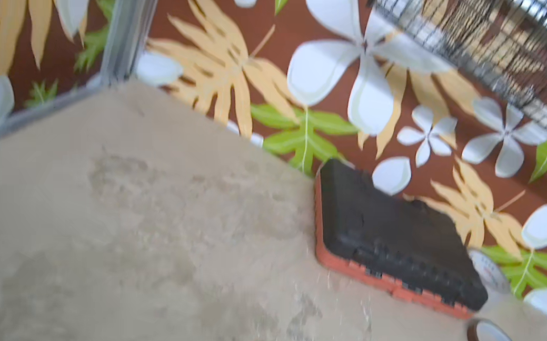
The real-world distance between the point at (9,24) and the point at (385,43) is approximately 17.8 in.
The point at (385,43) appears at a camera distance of 20.7 in.
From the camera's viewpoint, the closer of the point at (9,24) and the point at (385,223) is the point at (9,24).
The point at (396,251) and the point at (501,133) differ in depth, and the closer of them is the point at (396,251).
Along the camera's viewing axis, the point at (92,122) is 18.9 in out.
